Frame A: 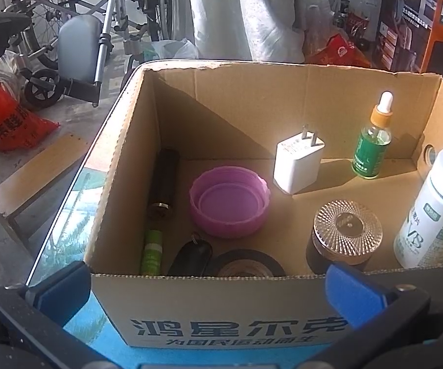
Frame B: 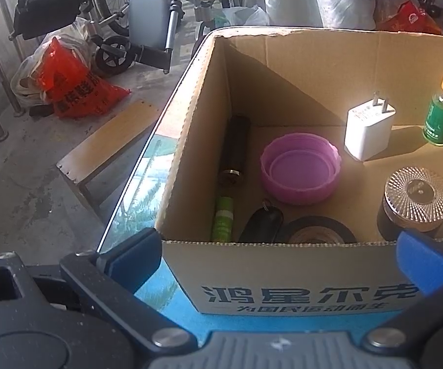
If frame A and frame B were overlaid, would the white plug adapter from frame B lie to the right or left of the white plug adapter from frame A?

Right

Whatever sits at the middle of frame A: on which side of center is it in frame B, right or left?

Right

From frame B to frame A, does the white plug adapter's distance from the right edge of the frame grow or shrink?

Grow

